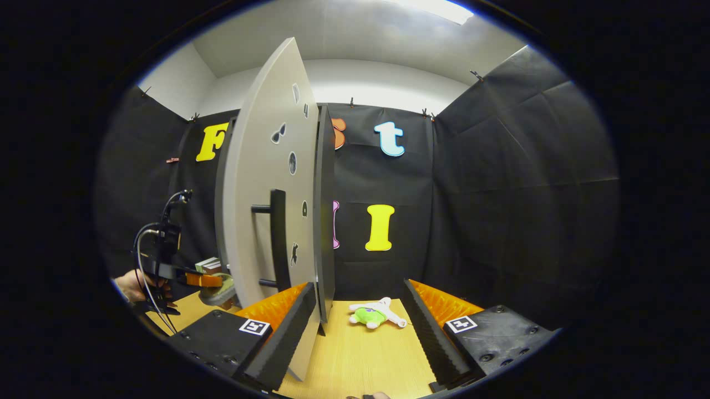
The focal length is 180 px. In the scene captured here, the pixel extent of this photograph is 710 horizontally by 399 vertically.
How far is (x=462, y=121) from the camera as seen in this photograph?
2.271ft

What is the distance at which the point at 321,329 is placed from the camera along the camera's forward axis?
466 mm

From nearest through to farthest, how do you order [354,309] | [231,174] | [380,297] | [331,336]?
[231,174] → [331,336] → [354,309] → [380,297]

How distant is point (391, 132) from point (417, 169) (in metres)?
0.30

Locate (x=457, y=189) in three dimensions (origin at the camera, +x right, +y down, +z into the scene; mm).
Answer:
(501, -79, 775)

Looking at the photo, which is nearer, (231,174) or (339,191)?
(231,174)

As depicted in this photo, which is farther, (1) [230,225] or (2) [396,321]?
(2) [396,321]

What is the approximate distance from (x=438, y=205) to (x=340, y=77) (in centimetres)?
126.9

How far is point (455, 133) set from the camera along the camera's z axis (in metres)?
0.76

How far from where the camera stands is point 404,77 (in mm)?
1071

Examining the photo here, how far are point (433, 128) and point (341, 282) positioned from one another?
47.68 inches

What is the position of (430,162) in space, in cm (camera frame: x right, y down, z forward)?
(45.3, -28.7, 99.4)

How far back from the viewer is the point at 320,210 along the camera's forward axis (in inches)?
17.50

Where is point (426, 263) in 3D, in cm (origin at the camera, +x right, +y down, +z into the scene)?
(43.7, 41.8, 98.1)

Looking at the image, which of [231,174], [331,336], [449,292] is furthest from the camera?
[449,292]

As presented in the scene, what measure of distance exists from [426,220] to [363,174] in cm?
47.6

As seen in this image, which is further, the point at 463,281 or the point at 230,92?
the point at 230,92

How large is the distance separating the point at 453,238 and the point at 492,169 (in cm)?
42.3

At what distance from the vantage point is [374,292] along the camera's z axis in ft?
3.15

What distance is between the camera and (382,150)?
0.96 metres

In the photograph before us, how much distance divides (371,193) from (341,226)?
260mm

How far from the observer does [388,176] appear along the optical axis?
0.97 m

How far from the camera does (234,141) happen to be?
0.12 metres
